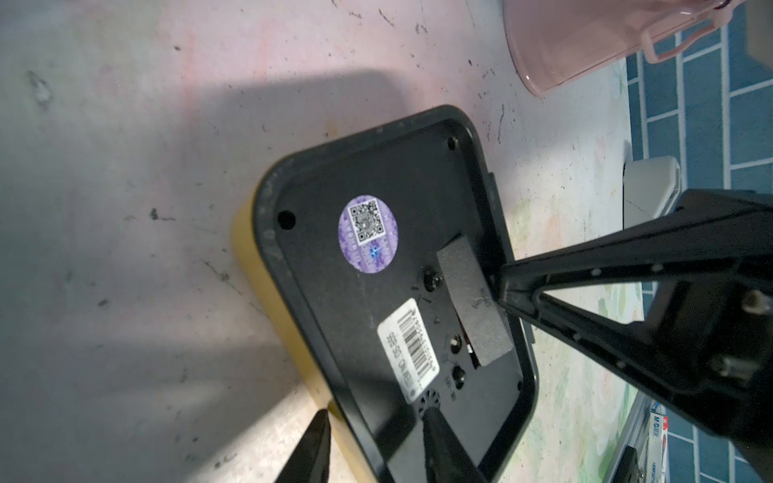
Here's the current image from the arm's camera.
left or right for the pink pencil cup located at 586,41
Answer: right
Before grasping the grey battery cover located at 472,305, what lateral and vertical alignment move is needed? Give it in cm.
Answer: right: 4.2, up: 1.4
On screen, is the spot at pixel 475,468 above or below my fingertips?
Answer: below
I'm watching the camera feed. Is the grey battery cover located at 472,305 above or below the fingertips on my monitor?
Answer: above
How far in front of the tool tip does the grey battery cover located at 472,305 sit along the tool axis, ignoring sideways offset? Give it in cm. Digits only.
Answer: 3.8
